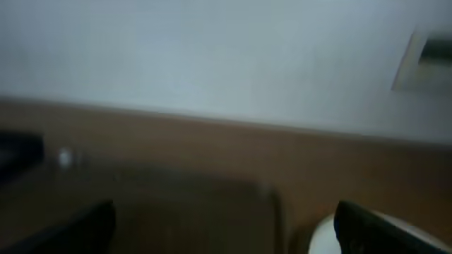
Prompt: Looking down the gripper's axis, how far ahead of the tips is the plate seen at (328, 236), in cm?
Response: I'd say 13.2 centimeters.

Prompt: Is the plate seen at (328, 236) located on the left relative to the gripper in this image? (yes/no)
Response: No.

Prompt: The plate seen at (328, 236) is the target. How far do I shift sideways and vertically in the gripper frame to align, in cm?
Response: Move 13.1 centimeters to the right and 17.5 centimeters down.

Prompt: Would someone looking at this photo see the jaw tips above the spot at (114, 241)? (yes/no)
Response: Yes.

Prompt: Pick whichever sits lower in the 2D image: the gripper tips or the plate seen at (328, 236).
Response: The plate seen at (328, 236) is lower in the 2D image.

